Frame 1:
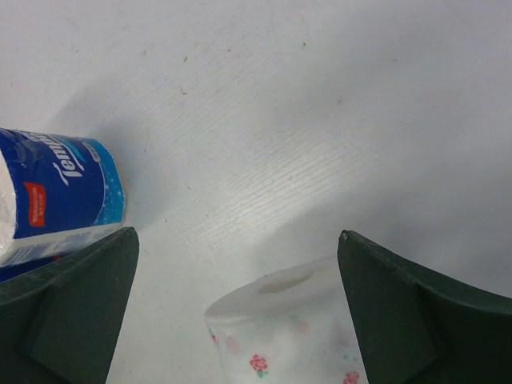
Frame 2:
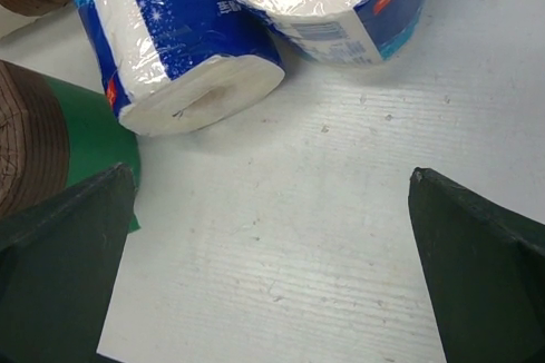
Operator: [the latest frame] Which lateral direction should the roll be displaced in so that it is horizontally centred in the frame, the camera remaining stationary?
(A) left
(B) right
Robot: (B) right
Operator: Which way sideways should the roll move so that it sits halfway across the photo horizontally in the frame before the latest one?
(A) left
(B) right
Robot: (B) right
